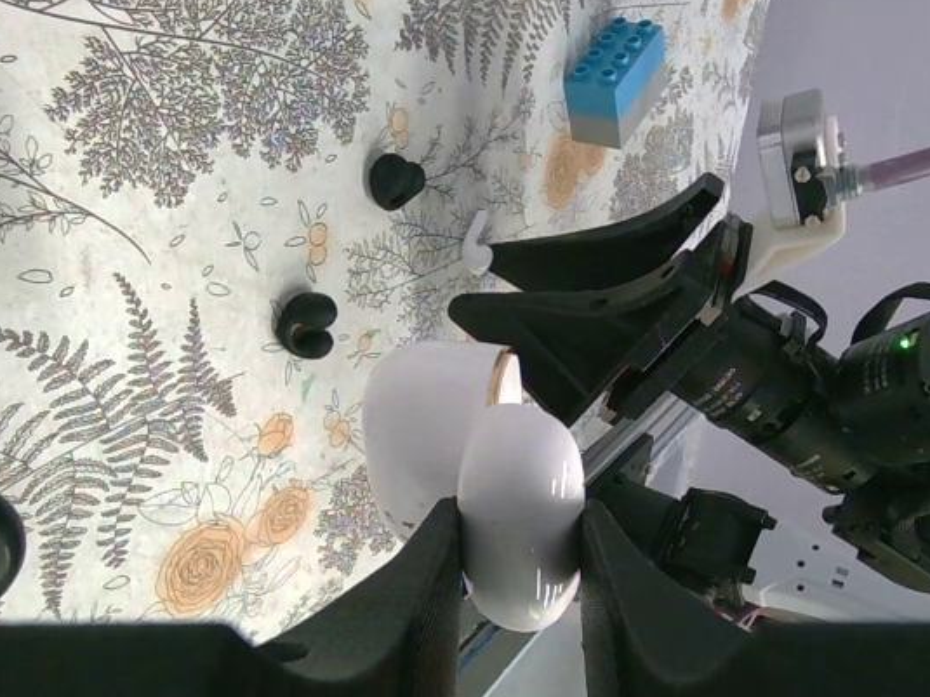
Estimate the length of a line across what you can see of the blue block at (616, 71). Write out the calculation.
Real span ≈ 3.6 cm
Edge pixels: (586, 53), (642, 88)
Span in pixels = sqrt((642 - 586)^2 + (88 - 53)^2) = 66 px
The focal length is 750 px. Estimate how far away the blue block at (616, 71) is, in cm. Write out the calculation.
Distance from the camera = focal length * real span / span in pixels = 750 * 3.6 / 66 = 40.9 cm
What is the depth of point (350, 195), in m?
0.29
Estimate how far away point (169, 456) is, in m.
0.26
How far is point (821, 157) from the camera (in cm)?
27.2
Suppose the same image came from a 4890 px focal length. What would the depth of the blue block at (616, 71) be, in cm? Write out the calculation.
Distance from the camera = focal length * real span / span in pixels = 4890 * 3.6 / 66 = 266.7 cm
